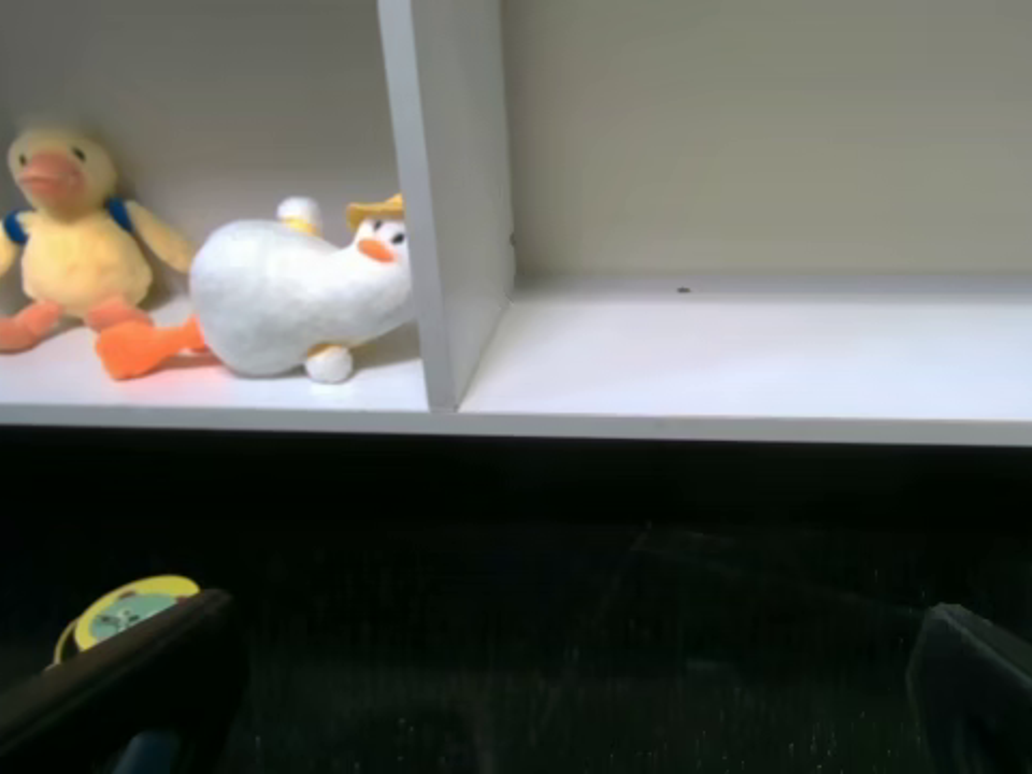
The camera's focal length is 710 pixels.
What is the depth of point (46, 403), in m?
0.339
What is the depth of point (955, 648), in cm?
8.8
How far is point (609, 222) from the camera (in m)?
0.467
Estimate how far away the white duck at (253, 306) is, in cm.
35.3
